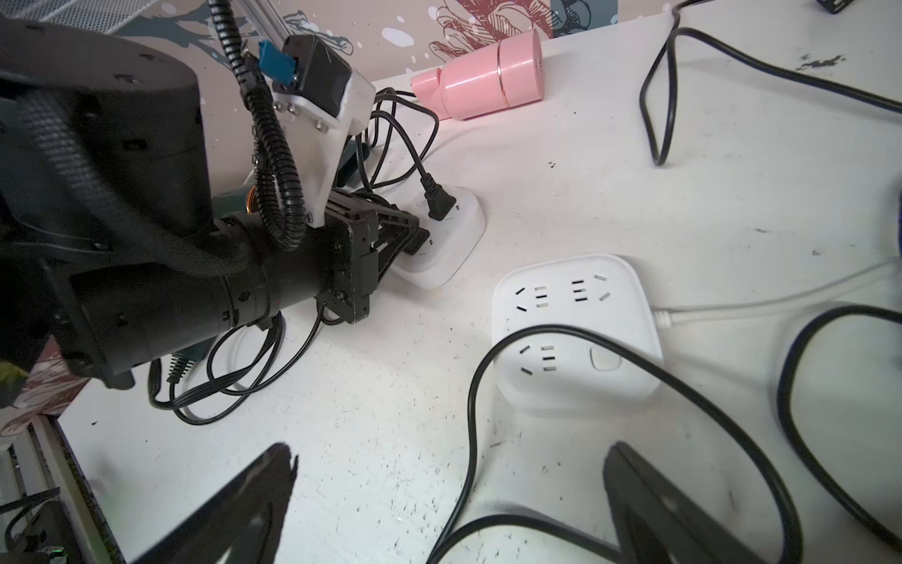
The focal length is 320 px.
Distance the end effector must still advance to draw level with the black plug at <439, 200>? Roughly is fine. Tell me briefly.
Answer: Approximately 234 millimeters.
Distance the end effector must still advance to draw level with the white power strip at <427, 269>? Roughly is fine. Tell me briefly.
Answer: Approximately 190 millimeters.
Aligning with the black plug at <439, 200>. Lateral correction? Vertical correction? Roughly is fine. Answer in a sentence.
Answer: Adjust 10 millimeters to the left and 16 millimeters up.
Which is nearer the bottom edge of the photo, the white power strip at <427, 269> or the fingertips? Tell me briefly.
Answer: The fingertips are nearer the bottom of the photo than the white power strip at <427, 269>.
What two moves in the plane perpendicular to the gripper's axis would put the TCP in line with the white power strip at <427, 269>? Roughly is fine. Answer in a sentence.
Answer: To line the gripper up with the white power strip at <427, 269> in its own frame, it should move 20 millimeters to the left and 30 millimeters down.
